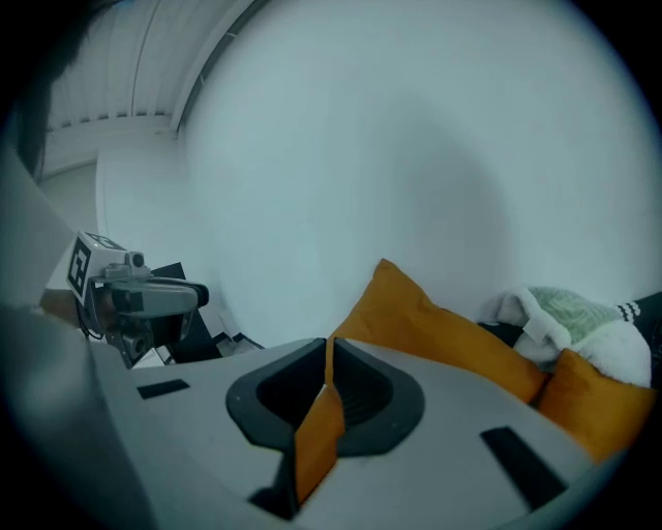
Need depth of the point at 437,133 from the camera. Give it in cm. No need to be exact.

27

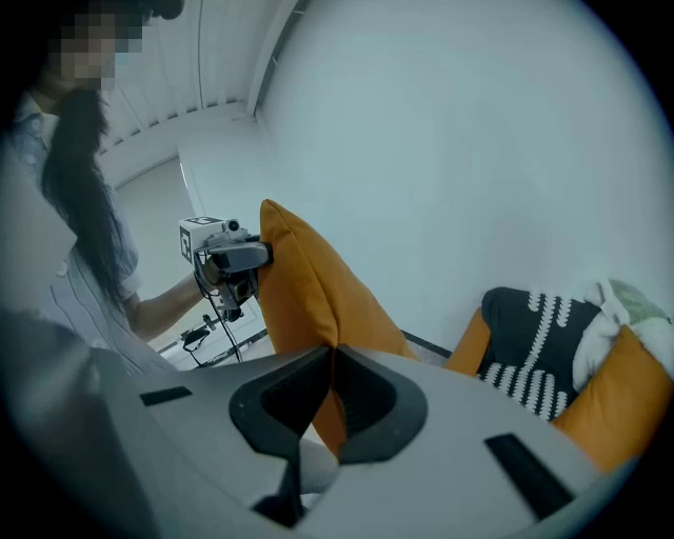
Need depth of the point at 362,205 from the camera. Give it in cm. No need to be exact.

97

